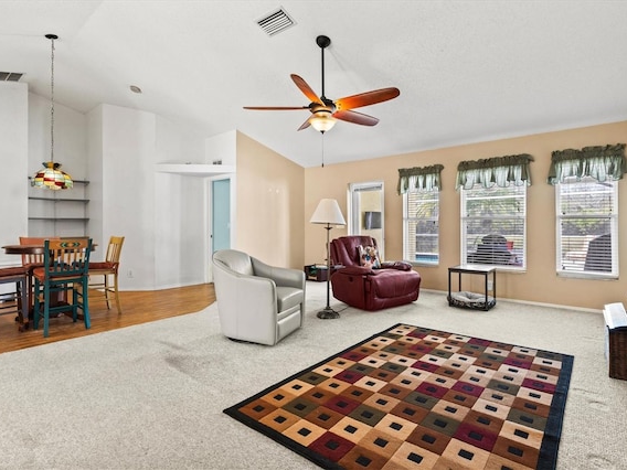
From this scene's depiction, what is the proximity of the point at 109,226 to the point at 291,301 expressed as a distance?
4.49 metres

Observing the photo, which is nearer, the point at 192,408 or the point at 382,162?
the point at 192,408

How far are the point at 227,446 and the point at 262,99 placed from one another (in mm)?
4560

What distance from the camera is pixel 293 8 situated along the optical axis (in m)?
3.41

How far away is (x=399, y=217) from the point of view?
6374 mm

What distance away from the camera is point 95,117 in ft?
21.3

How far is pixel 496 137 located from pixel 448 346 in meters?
3.53

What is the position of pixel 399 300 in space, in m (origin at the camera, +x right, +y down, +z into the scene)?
(1.18, 0.91, 4.85)

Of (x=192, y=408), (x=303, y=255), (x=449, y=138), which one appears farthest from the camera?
(x=303, y=255)

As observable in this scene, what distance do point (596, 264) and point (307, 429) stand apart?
182 inches

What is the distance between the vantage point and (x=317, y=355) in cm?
301

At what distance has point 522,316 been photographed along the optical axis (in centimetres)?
431

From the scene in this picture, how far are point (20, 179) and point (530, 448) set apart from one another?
7269 millimetres

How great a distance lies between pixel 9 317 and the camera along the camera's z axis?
4500 mm

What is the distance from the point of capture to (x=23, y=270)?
157 inches

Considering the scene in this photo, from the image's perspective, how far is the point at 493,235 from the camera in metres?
5.37

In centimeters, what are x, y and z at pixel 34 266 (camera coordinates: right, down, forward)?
(-316, 36, 407)

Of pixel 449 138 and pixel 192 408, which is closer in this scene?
pixel 192 408

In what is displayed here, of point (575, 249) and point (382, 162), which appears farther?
point (382, 162)

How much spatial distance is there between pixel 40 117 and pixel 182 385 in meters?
6.34

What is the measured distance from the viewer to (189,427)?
1.93 metres

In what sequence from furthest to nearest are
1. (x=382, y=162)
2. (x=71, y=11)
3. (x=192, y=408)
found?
1. (x=382, y=162)
2. (x=71, y=11)
3. (x=192, y=408)

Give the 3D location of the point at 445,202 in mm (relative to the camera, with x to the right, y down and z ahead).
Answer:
(2190, -540, 5814)
